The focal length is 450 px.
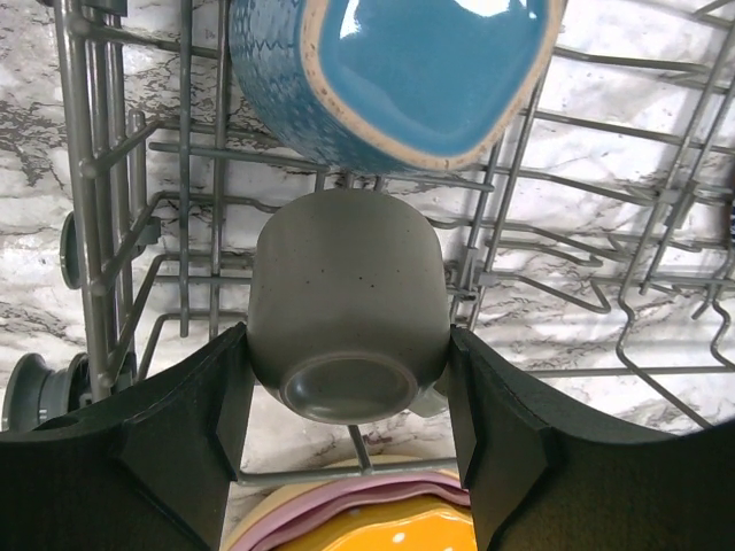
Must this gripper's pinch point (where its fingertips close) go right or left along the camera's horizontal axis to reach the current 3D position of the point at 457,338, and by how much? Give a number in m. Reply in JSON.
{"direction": "right", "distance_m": 0.031}

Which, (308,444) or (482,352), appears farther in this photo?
(308,444)

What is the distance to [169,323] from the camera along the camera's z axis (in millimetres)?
220

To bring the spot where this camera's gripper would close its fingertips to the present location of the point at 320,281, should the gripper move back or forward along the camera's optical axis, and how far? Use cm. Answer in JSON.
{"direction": "back", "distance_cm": 2.9}

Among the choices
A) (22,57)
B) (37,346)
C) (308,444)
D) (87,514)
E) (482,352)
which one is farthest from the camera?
(308,444)

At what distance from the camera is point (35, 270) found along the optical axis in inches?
7.62

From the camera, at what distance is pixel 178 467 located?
84 millimetres

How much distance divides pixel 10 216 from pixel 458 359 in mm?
188

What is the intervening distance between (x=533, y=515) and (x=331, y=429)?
0.721 feet

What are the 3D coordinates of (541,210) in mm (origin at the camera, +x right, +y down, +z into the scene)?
(94, -39, 248)

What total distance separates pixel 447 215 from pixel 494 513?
0.165 metres

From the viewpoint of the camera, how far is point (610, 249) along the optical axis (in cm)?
27.3

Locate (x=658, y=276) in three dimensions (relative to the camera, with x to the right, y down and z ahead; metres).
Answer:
(0.185, -0.003, 0.287)

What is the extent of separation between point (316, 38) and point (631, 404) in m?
0.369

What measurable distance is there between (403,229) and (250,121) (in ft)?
0.319

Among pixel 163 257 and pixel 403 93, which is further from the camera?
pixel 163 257

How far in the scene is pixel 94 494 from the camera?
0.060m

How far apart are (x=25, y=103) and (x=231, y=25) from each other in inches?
3.37

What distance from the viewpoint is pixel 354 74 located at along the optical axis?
86 mm

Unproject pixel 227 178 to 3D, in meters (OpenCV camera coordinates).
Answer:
(-0.063, -0.045, 0.197)

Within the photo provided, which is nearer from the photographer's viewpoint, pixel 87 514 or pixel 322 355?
pixel 87 514

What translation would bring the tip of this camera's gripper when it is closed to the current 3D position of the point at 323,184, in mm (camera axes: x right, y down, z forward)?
(-15, -63, 58)

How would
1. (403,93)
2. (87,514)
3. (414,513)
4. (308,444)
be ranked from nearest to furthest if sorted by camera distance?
(87,514)
(403,93)
(414,513)
(308,444)

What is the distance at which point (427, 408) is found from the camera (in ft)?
0.508

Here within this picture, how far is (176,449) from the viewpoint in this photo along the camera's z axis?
0.084 metres

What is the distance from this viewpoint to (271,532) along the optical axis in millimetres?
238

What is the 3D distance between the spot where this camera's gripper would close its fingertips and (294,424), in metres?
0.141
